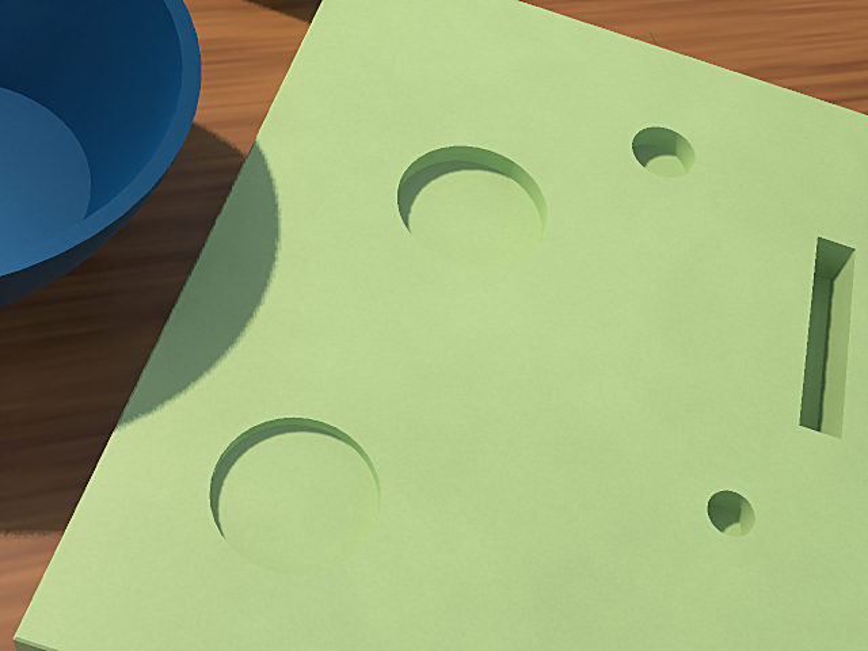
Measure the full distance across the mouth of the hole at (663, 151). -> 1.7 cm.
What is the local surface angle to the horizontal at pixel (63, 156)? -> 0 degrees.
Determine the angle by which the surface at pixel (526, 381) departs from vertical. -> 90 degrees.
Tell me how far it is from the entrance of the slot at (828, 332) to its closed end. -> 1.4 cm.
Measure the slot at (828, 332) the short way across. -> 1.0 cm.
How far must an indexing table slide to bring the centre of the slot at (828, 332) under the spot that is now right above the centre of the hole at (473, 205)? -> 8.8 cm.
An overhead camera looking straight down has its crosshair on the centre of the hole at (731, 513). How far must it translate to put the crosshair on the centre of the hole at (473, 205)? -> 9.0 cm.
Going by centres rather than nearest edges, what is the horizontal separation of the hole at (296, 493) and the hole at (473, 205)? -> 8.4 cm.
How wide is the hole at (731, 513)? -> 1.0 cm.
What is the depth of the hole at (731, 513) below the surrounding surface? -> 0.7 cm.
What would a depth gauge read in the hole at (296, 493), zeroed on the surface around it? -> 0.3 cm.
